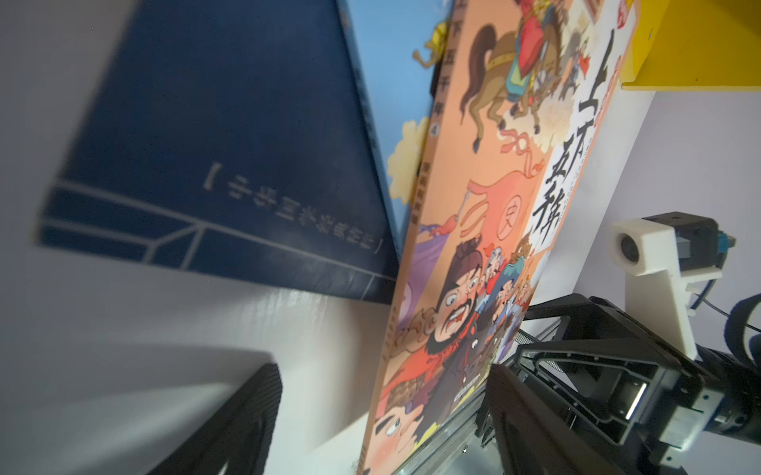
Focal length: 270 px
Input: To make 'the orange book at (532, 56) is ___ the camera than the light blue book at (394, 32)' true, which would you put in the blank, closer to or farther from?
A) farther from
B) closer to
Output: A
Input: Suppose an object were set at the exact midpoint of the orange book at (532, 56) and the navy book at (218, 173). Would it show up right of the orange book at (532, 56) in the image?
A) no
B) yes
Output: A
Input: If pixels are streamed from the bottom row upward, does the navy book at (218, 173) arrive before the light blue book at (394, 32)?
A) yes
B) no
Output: A
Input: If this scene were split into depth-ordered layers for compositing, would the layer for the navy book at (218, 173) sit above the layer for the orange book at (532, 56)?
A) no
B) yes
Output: B
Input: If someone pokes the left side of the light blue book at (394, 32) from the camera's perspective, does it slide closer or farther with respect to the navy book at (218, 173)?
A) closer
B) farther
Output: B
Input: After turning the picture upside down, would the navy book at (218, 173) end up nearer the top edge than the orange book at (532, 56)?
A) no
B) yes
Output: B
